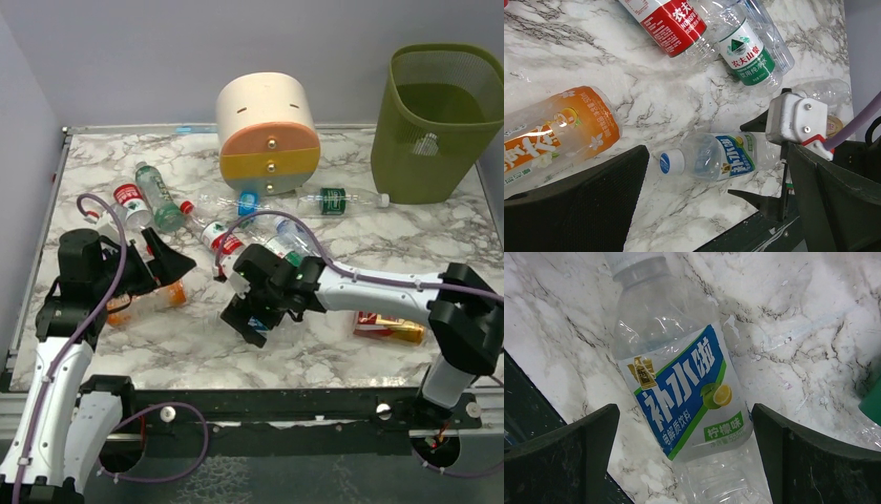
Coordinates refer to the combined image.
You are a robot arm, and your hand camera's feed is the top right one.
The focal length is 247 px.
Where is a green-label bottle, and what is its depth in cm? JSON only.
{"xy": [747, 53], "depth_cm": 36.4}
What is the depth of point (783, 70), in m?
0.444
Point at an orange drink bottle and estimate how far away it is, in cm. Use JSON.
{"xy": [549, 132], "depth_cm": 19.1}
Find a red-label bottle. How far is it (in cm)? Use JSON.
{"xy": [662, 13], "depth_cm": 26.9}
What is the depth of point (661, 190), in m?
0.325
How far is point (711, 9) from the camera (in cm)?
36.4
